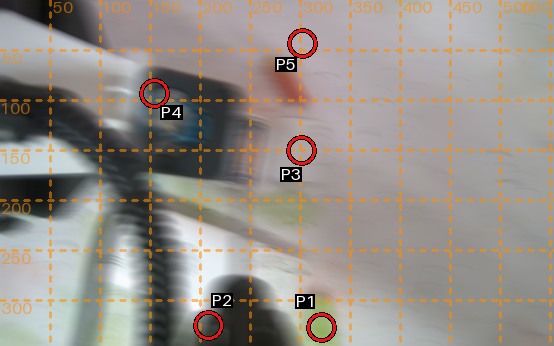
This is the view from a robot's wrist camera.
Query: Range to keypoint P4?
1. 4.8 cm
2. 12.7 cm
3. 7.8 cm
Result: 3
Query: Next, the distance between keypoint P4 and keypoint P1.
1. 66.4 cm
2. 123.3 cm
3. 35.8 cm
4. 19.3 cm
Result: 4
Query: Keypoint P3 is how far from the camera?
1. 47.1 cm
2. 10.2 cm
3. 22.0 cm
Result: 3
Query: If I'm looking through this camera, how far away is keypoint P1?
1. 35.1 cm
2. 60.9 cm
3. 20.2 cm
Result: 3
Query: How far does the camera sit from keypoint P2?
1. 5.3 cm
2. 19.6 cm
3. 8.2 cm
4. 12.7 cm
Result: 3
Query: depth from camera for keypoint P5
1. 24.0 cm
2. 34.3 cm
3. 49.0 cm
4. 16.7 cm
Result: 1
